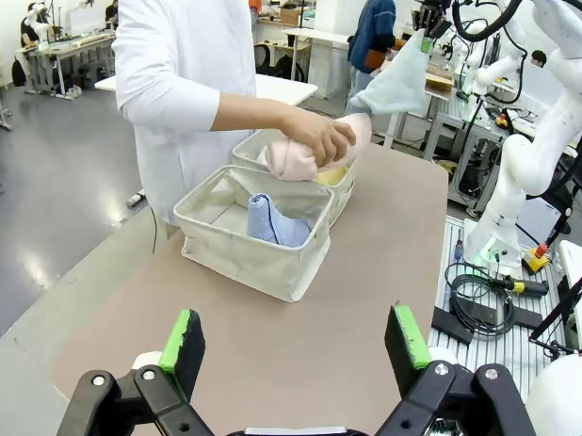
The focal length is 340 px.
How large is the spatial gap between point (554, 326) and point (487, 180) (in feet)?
6.026

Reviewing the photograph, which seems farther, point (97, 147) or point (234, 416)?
point (97, 147)

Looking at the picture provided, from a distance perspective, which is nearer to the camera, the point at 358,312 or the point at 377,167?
the point at 358,312

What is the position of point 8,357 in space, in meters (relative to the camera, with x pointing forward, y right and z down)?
(1.172, -1.414, 0.691)

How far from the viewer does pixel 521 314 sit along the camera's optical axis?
812mm

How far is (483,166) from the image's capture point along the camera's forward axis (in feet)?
8.296

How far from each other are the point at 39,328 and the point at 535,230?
313.9 centimetres

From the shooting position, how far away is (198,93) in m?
0.572

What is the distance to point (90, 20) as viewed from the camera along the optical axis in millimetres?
3486

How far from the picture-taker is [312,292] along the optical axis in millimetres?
675

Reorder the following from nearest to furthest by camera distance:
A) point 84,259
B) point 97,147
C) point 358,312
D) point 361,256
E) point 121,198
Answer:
point 358,312 < point 361,256 < point 84,259 < point 121,198 < point 97,147

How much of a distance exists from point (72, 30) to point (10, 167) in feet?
7.368

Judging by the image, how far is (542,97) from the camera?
1.927m

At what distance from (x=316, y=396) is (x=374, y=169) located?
0.762 meters

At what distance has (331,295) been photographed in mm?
672

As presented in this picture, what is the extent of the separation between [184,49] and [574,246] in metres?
1.345

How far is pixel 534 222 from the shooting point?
1.983 m

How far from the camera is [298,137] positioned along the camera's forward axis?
61.8 cm

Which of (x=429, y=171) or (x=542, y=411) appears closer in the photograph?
(x=542, y=411)

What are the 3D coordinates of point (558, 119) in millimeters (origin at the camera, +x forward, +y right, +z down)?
(669, 701, -261)

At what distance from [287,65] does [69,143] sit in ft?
9.139

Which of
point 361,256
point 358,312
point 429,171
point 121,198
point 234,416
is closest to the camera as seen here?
point 234,416

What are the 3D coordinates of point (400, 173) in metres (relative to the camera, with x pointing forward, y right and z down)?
(1.080, 0.361, -0.146)
